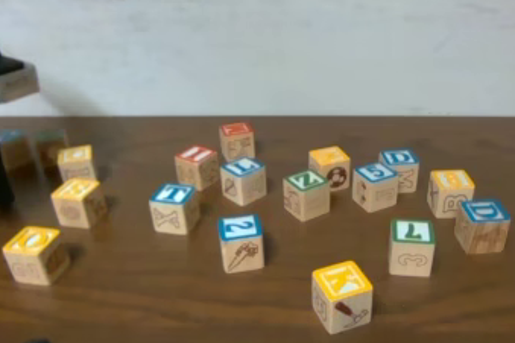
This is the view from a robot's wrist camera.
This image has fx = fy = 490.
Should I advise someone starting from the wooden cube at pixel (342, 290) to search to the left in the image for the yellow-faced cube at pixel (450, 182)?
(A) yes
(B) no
(B)
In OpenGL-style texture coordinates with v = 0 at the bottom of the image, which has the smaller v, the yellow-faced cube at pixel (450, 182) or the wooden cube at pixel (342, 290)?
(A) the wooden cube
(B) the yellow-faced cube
(A)
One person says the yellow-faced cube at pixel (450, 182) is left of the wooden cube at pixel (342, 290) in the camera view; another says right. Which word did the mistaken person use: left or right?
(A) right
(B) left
(B)
